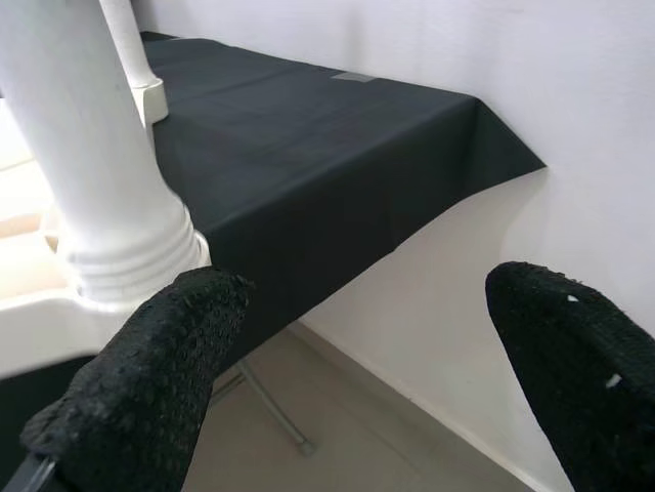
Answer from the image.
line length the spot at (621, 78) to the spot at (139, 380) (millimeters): 473
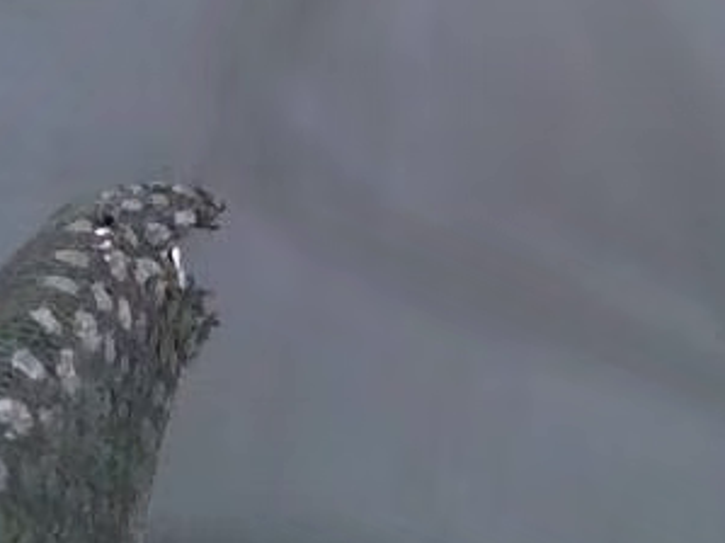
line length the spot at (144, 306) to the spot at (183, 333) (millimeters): 10
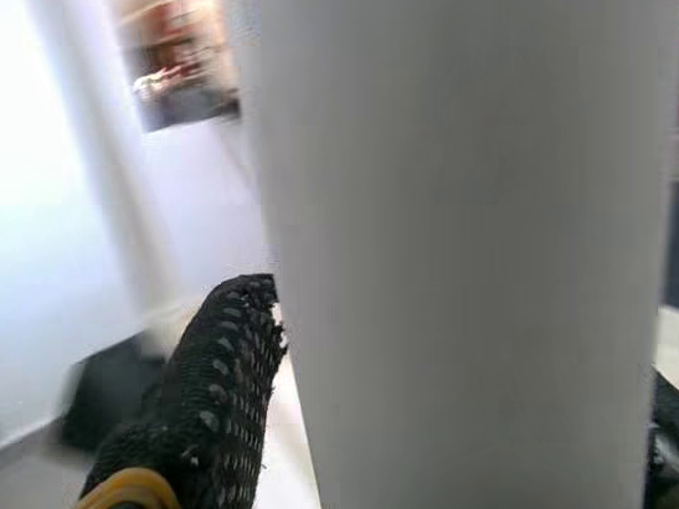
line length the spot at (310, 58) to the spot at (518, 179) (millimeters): 20
